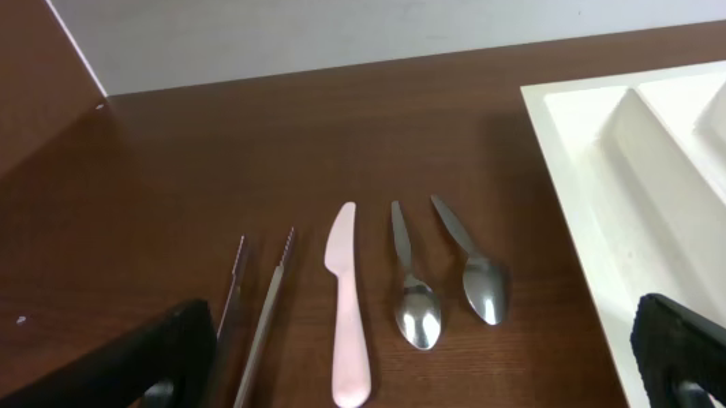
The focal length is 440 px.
- the utensil at (482, 276) left/right from fingers: Right: 3.6 cm.
- claw tip to the small spoon at (418, 311) distance: 18.3 cm.
- the utensil at (482, 276) forward separation from the fingertips along the tool axis: 15.2 cm.
